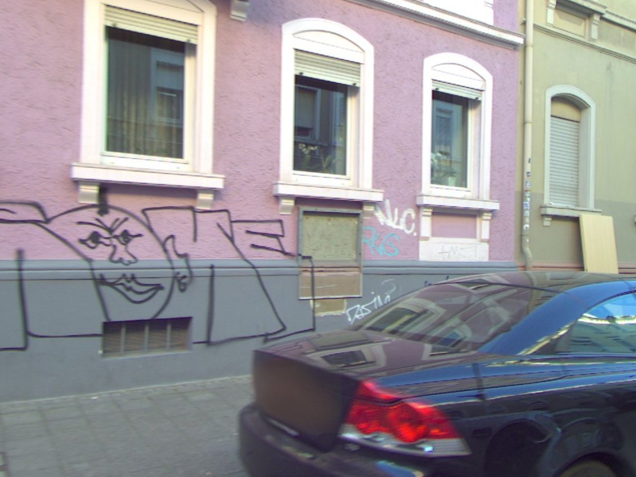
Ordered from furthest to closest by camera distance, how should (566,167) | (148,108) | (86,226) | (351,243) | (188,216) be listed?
(566,167) > (351,243) > (148,108) > (188,216) > (86,226)

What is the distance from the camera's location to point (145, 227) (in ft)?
17.9

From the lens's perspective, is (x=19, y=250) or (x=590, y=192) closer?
(x=19, y=250)

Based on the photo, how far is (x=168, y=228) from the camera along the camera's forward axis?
561 centimetres

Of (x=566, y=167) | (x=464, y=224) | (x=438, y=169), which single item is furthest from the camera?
(x=566, y=167)

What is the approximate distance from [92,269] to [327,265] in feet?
8.54

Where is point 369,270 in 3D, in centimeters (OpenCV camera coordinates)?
(62, 37, 688)

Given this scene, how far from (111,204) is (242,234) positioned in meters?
1.41

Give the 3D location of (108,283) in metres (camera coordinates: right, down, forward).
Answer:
(-1.97, 0.41, 5.26)

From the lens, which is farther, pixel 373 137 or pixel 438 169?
pixel 438 169

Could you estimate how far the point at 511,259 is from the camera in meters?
8.45

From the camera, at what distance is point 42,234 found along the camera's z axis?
5027 mm

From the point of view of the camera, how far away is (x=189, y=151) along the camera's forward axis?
585cm

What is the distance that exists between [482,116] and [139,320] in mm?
5417

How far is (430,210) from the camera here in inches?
297

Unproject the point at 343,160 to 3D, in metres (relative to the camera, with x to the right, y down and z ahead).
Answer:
(0.32, -0.93, 7.04)

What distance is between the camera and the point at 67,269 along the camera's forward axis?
507cm

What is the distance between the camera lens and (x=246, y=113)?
241 inches

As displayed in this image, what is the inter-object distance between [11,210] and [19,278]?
1.91 ft

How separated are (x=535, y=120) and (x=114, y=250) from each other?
654 centimetres

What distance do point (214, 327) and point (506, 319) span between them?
3.73 meters

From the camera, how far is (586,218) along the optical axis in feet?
30.1

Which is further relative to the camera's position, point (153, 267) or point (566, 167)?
point (566, 167)
